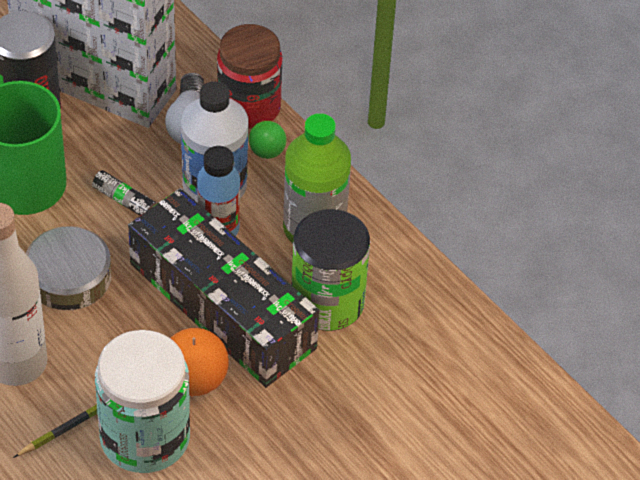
Check whether the ball @ <267, 139> lies at a greater depth than the point at <635, 261>.
no

Depth to the bottle @ <213, 130>, please. Report lengths in feet. No need to be exact.
Roughly 7 ft from the viewpoint.

Could you work out the distance between the jar @ <252, 70> and the point at <368, 164>? Report lengths in feet. No need to be exact.
I'd say 4 ft.

Measure the point at <342, 286> to the point at <635, 261>, straight line. Report lengths in feet. No need to be exact.
That's roughly 4 ft.

